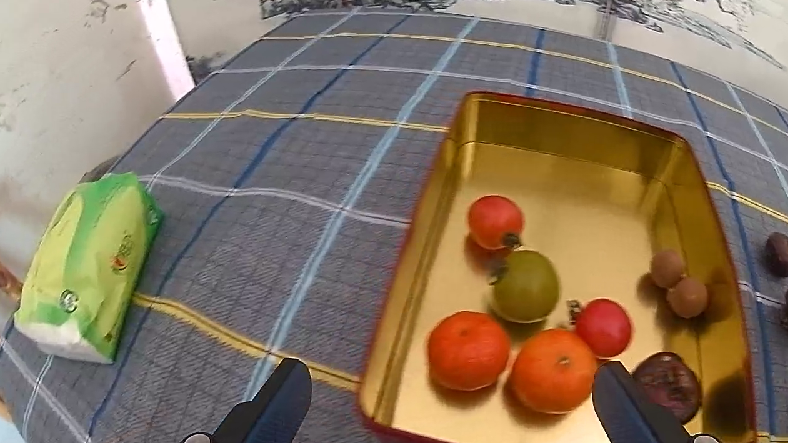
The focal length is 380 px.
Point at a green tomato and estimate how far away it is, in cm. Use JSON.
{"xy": [527, 288], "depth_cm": 18.5}
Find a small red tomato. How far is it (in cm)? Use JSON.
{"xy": [495, 220], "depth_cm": 21.7}
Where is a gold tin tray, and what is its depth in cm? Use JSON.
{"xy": [606, 190], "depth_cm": 27.3}
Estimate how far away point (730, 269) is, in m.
0.172
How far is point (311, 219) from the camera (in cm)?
24.5
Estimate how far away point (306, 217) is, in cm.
24.5
